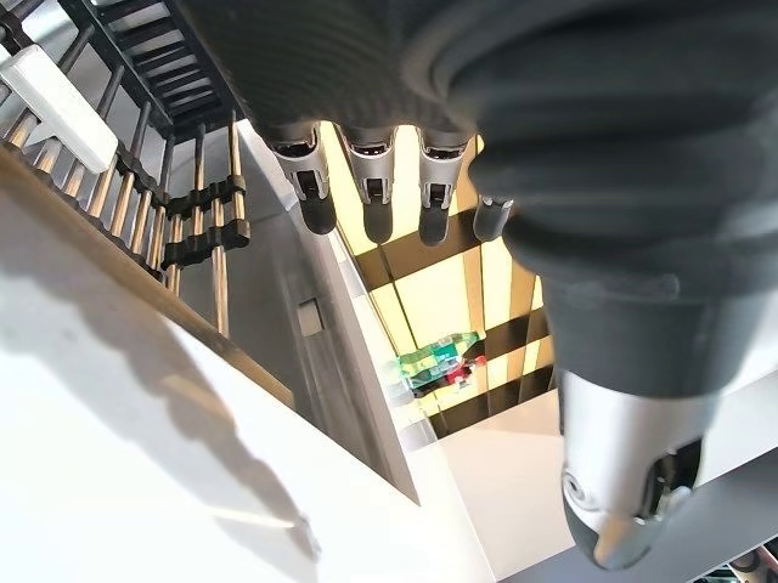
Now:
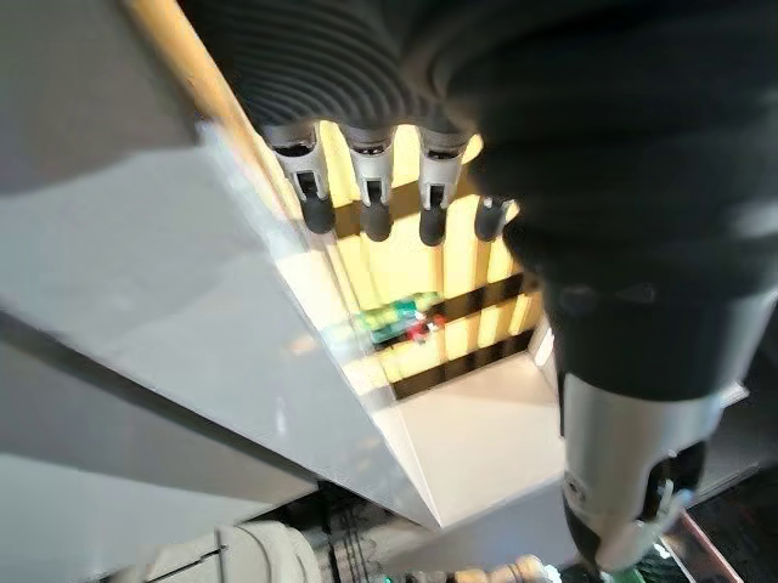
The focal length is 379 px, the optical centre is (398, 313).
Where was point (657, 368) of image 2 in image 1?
on the gripper
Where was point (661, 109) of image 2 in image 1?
on the gripper
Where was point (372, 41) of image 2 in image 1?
on the gripper
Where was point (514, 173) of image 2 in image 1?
on the gripper
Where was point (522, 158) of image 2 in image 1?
on the gripper
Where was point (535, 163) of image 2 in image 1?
on the gripper
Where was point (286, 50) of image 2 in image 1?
on the gripper
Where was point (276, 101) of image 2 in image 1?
on the gripper
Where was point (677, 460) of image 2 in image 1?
on the gripper
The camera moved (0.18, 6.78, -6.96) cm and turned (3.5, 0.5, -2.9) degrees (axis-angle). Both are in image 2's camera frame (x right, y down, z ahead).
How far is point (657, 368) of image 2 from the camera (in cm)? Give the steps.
In image 1: it moves with the camera, so can't triangulate
Estimated depth ≈ 6.7 cm
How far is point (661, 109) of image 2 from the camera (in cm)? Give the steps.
In image 1: it moves with the camera, so can't triangulate
Estimated depth ≈ 4.8 cm
